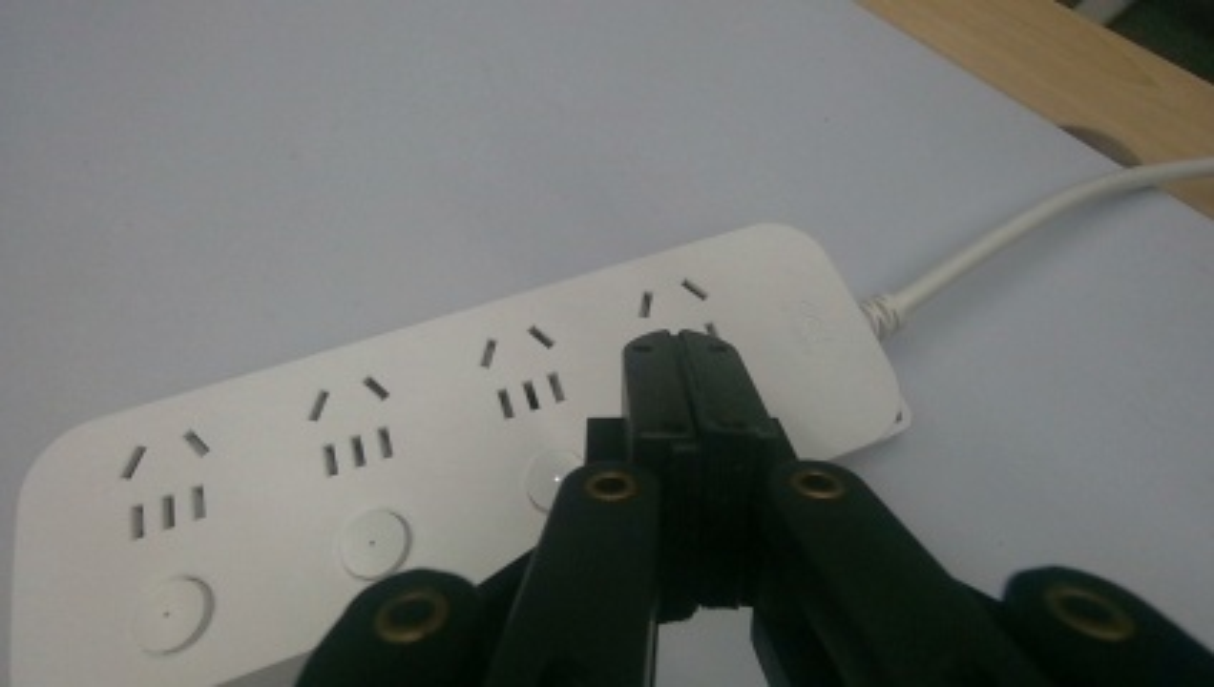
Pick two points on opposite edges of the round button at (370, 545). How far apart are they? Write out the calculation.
True size ~ 1.5 cm
Endpoints: (342, 560), (409, 527)
Size in pixels = sqrt((409 - 342)**2 + (560 - 527)**2) = 75 px
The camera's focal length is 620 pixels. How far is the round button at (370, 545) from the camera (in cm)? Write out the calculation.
Depth = focal length * true size / size in pixels = 620 * 1.5 / 75 = 12.4 cm
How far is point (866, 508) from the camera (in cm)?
6.7
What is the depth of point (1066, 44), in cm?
25.7
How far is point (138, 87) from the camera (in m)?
0.228
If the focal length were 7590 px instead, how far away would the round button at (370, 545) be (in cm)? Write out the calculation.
Depth = focal length * true size / size in pixels = 7590 * 1.5 / 75 = 151.8 cm
